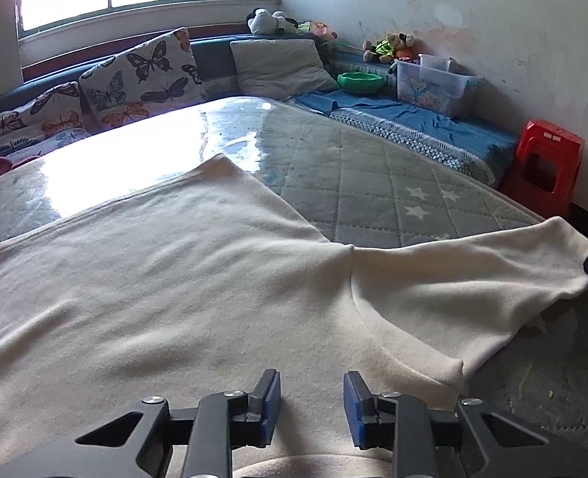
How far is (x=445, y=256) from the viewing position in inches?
9.15

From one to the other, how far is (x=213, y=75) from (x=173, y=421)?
6.990ft

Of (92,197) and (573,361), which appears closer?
(573,361)

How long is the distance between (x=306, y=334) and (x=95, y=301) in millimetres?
136

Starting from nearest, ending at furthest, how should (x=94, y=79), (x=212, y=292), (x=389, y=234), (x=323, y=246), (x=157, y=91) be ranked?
(x=212, y=292) < (x=323, y=246) < (x=389, y=234) < (x=94, y=79) < (x=157, y=91)

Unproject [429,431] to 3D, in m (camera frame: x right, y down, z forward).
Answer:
(0.032, 0.045, 0.074)

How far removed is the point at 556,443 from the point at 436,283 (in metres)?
0.17

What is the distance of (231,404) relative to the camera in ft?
0.31

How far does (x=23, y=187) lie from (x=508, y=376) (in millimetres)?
537

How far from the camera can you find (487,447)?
0.204 ft

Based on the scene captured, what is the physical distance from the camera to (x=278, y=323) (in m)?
0.20

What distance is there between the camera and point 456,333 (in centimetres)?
19.2

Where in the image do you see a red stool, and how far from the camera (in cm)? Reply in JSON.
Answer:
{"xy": [548, 165], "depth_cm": 142.7}

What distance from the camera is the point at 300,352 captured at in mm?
179

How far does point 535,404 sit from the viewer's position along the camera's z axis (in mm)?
153

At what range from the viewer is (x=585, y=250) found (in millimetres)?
257

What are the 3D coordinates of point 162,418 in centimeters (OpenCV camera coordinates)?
(-3.4, 4.5, 8.2)

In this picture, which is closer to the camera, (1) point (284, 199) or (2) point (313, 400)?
(2) point (313, 400)
